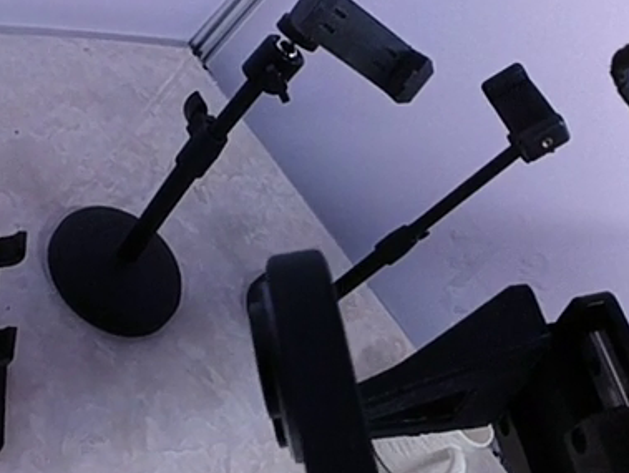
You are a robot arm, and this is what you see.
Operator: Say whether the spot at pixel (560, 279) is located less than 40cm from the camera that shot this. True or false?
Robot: false
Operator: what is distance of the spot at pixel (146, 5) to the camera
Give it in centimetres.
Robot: Estimated at 69.7cm.
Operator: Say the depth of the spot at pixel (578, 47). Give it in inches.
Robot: Approximately 24.6in.
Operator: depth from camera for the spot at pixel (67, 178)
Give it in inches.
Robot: The depth is 18.1in.
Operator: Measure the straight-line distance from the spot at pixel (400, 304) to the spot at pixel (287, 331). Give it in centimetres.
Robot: 72.5cm or so.
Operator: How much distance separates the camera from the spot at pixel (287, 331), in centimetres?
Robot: Its depth is about 8.0cm.
